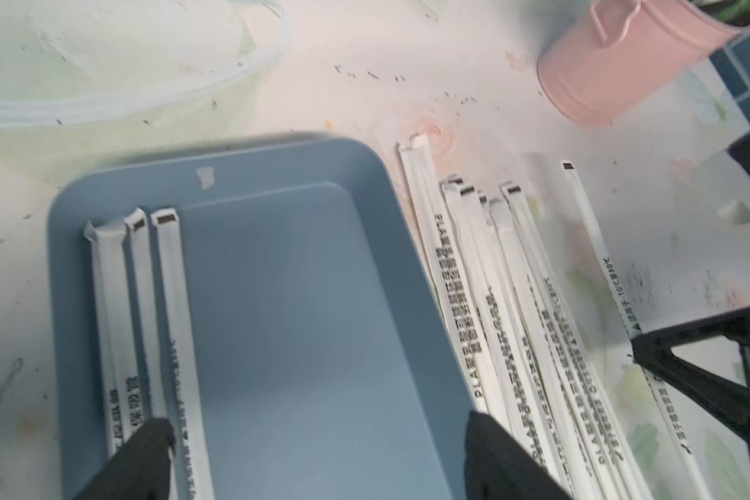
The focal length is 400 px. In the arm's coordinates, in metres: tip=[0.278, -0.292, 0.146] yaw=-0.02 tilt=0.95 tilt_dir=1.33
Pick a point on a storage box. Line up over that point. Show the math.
Storage box: pixel (228, 160)
Where the gripper would land: (242, 410)
Offset right in the picture ≈ -0.021 m
Offset up in the picture ≈ 0.120 m
Picture right, in the arm's axes = (cos(yaw), sin(yaw)) = (cos(-0.02), sin(-0.02)) = (1.000, -0.020)
Picture up, in the arm's axes = (-sin(yaw), cos(yaw)) = (0.020, 1.000)
Move = offset right × picture right + offset up × picture up = -0.021 × (1.000, -0.020) + 0.120 × (0.020, 1.000) = (-0.019, 0.120) m
Target = tip + move = (0.278, -0.292) + (-0.019, 0.120) = (0.259, -0.172) m
Length of the move = √((-0.019)² + 0.120²) = 0.121 m
Lined up before moving (within 0.02 m)? 0.121 ≥ 0.02, so no
